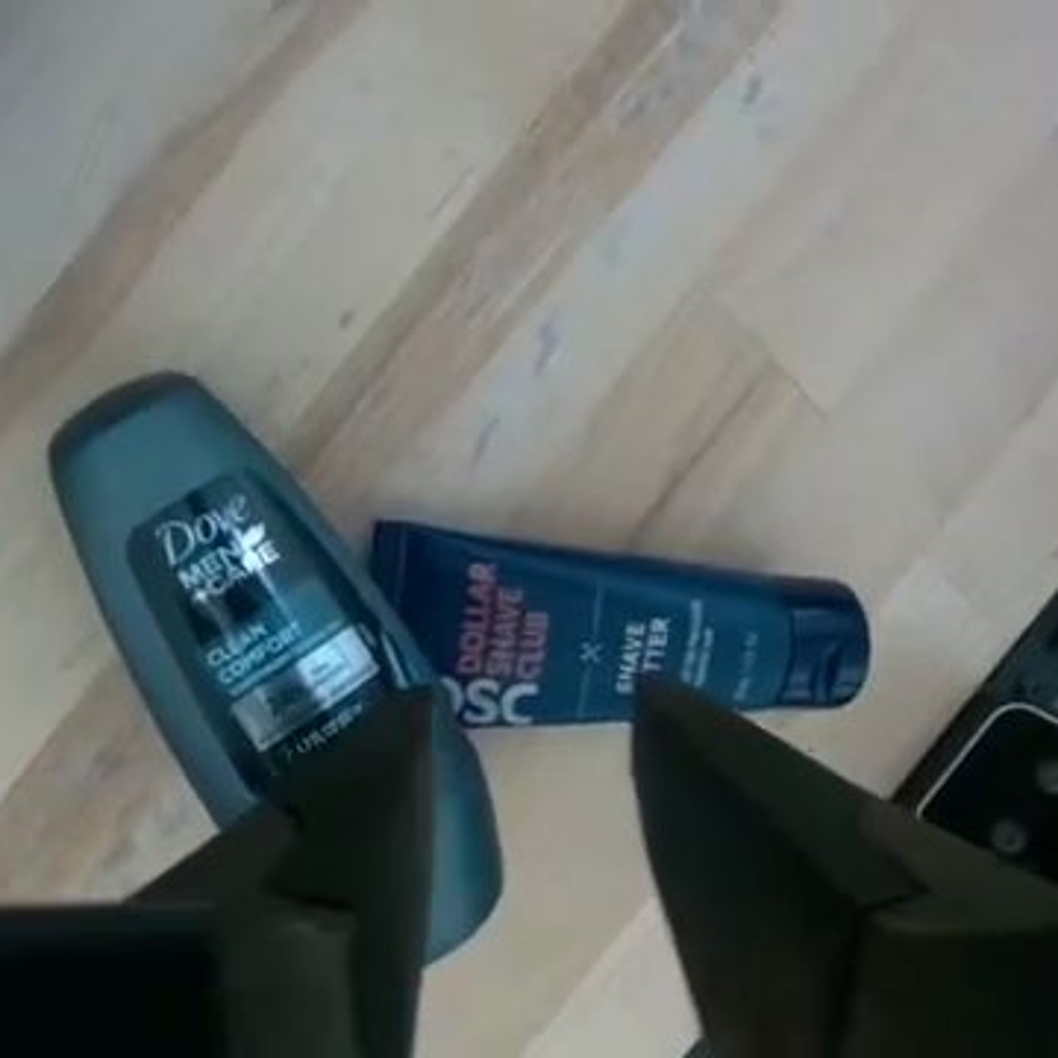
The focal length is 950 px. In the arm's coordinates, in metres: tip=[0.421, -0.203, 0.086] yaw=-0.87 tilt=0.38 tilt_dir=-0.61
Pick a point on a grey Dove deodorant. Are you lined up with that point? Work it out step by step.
Grey Dove deodorant: pixel (227, 601)
Spot straight below the gripper: (380, 571)
Gap right in the image: about -0.025 m
Gap up in the image: about -0.001 m
Image right, in the arm's axes = (cos(yaw), sin(yaw)) = (cos(-0.87), sin(-0.87)) = (0.645, -0.764)
Image up, in the arm's axes = (-sin(yaw), cos(yaw)) = (0.764, 0.645)
Move = gap right * image right + gap up * image up = -0.025 * (0.645, -0.764) + (-0.001) * (0.764, 0.645) = (-0.017, 0.018) m
Goal = tip + move = (0.421, -0.203) + (-0.017, 0.018) = (0.404, -0.185) m
Length of the move = sqrt((-0.017)^2 + 0.018^2) = 0.025 m
Lined up (within 0.02 m)? 0.025 >= 0.02, so no
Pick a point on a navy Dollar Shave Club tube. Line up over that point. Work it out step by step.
Navy Dollar Shave Club tube: pixel (624, 648)
Spot straight below the gripper: (380, 571)
Gap right in the image: about 0.052 m
Gap up in the image: about -0.023 m
Image right, in the arm's axes = (cos(yaw), sin(yaw)) = (cos(-0.87), sin(-0.87)) = (0.645, -0.764)
Image up, in the arm's axes = (-sin(yaw), cos(yaw)) = (0.764, 0.645)
Move = gap right * image right + gap up * image up = 0.052 * (0.645, -0.764) + (-0.023) * (0.764, 0.645) = (0.016, -0.055) m
Goal = tip + move = (0.421, -0.203) + (0.016, -0.055) = (0.437, -0.258) m
Length of the move = sqrt(0.016^2 + (-0.055)^2) = 0.057 m
Lined up to begin with (within 0.02 m)? 0.057 >= 0.02, so no
